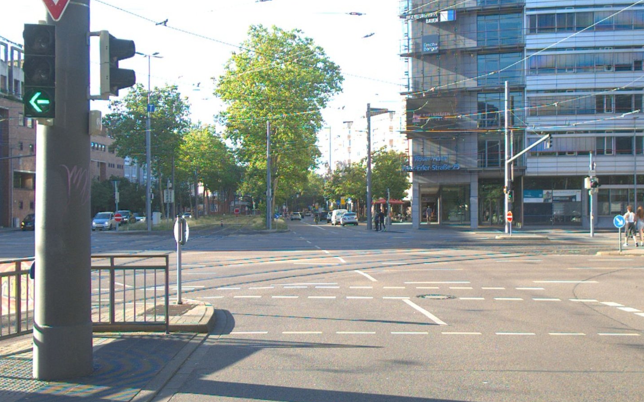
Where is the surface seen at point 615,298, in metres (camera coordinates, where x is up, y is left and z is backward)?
(-1.74, -5.46, -13.31)

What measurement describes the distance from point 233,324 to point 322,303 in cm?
264

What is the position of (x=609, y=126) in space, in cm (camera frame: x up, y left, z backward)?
(578, -2345, -5837)

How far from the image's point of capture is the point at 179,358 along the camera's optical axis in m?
7.74

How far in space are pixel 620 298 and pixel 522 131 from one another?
49.7 metres

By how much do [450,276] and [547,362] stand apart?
10.0 metres

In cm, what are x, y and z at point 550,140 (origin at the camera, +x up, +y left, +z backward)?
(478, -1882, -5919)

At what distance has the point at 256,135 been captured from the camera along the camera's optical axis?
6680cm

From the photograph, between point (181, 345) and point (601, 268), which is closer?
point (181, 345)

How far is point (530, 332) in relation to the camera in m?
9.47

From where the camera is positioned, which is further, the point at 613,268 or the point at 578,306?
the point at 613,268

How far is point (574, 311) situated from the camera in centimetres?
1165

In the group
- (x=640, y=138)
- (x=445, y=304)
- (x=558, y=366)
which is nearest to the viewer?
(x=558, y=366)

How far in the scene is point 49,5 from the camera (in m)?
6.72

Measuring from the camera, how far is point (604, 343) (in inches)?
344

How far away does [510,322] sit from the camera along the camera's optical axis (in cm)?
1043

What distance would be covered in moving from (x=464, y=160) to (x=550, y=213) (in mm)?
8480

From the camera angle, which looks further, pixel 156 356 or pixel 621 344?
pixel 621 344

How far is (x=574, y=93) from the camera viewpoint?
58798mm

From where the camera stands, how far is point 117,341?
882cm

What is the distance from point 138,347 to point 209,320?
1.61 m

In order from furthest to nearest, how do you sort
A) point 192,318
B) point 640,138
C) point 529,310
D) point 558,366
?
point 640,138 > point 529,310 > point 192,318 > point 558,366

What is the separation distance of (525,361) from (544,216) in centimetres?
5635
